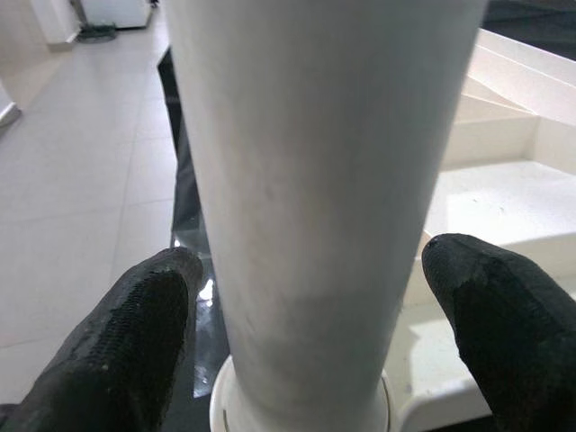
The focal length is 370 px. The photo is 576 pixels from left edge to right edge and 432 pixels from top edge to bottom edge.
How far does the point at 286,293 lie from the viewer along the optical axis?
0.248ft

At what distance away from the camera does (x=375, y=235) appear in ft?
0.21

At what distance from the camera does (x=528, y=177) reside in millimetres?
310

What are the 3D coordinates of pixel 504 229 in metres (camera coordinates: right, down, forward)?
(0.150, 0.008, 0.258)

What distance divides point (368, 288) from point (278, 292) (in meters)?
0.02

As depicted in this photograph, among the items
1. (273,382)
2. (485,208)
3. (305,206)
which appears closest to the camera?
(305,206)

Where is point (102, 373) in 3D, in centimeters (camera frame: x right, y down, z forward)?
(-3.0, 2.5, 5.8)

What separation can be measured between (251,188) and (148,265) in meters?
0.04

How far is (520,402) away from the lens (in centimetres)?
6.6

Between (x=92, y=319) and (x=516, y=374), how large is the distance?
3.06 inches

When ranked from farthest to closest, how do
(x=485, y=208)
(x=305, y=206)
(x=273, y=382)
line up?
(x=485, y=208) → (x=273, y=382) → (x=305, y=206)

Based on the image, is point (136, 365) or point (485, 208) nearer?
point (136, 365)

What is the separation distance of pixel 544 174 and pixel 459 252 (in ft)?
0.95

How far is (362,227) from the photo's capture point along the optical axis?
63 mm

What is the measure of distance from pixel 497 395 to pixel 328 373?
0.120 ft

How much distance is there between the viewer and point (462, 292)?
0.264 ft

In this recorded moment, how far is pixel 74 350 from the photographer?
0.06m

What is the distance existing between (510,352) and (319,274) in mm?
38

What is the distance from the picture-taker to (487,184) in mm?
303

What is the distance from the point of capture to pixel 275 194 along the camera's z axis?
0.06 m

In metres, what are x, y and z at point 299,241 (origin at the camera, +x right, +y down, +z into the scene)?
(0.001, 0.004, 0.066)

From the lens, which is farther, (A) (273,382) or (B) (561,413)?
(A) (273,382)

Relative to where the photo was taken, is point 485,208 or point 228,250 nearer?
point 228,250
